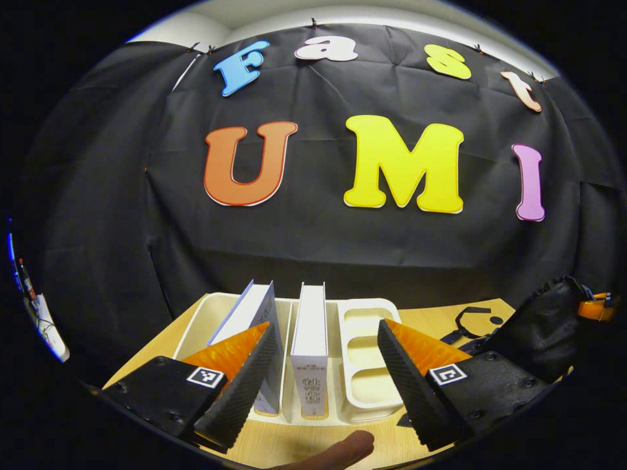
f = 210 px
Q1. please estimate depth for pixel 422,133
(Unit: m)
A1. 0.449 m

Q2. Assess if pixel 470,142 is at a larger distance from the camera than pixel 401,347. (yes/no)
A2. yes

Q3. Let me know how far beyond pixel 211,352 pixel 275,119 sits along the viewing direction. (Unit: m)
A3. 0.418 m

Q4. how about pixel 437,132, is it farther than 1 m from the camera
(yes/no)
A4. no

Q5. How far away from the viewer does pixel 189,178 sit (m)?
A5. 0.557 m

Q6. Measure the straight-line distance from pixel 401,347 to pixel 470,142. (Unit: m)
A6. 0.654 m

